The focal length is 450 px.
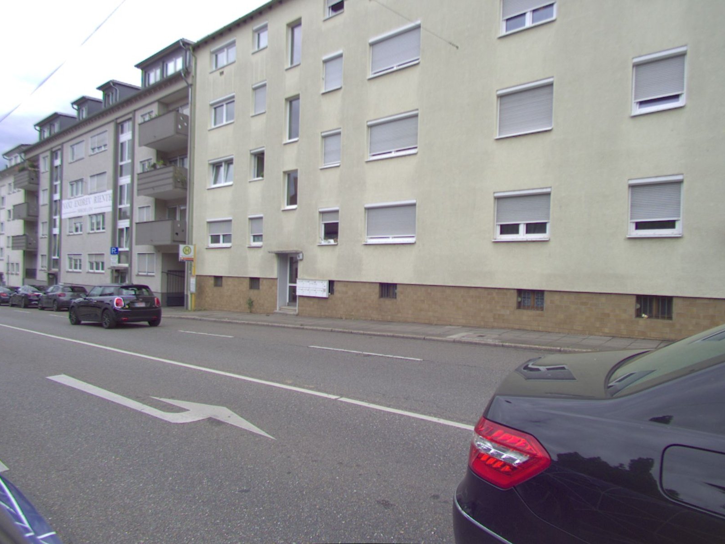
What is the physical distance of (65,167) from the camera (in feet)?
119

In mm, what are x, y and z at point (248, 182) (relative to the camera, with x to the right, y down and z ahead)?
(-5211, -3978, 20685)

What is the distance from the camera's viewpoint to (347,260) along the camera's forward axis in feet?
54.8

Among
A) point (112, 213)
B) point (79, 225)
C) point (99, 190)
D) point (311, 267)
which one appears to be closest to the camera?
point (311, 267)

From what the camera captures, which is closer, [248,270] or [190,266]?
[248,270]

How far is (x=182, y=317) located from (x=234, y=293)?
2.51 meters

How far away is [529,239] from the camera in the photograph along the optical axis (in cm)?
1239

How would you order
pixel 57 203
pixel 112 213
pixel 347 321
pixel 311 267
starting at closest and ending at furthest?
pixel 347 321 < pixel 311 267 < pixel 112 213 < pixel 57 203

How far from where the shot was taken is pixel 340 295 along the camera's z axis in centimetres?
1695

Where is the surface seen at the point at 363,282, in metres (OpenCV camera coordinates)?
(0.06, 0.37, 16.26)

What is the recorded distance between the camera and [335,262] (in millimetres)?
17117

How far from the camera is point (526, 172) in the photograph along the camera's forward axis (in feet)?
41.1

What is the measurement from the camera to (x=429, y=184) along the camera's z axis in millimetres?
14493

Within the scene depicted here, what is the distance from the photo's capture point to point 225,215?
71.5 ft

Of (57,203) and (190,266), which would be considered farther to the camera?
(57,203)

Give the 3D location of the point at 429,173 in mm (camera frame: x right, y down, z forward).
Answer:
(2157, -3069, 14488)

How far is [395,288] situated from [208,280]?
11446 mm

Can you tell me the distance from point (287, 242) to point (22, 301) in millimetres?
21009

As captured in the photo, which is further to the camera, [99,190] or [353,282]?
[99,190]

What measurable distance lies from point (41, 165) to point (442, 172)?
40.8 meters

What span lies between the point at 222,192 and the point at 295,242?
5.79 m

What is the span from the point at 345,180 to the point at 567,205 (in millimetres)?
8034

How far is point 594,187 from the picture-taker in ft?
37.4
